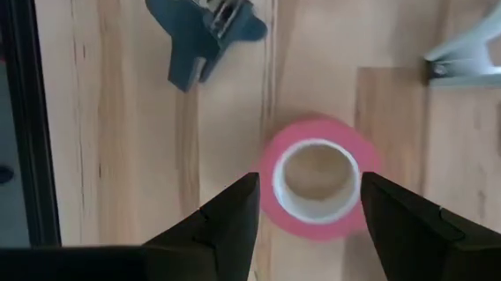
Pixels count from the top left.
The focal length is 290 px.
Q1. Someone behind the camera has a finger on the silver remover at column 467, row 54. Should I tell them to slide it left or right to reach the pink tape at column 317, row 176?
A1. left

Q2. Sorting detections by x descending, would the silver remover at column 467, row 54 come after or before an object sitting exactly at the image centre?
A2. before

